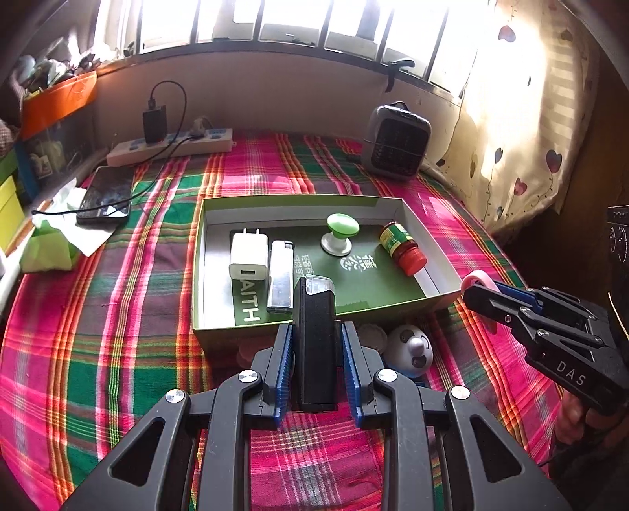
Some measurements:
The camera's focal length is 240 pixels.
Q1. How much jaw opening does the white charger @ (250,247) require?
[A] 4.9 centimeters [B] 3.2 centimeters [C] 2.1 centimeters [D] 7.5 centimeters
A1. B

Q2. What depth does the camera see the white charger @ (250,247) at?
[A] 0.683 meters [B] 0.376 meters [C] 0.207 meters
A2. C

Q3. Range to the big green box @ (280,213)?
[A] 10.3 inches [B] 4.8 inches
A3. A

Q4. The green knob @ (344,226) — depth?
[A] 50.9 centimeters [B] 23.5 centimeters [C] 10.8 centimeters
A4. B

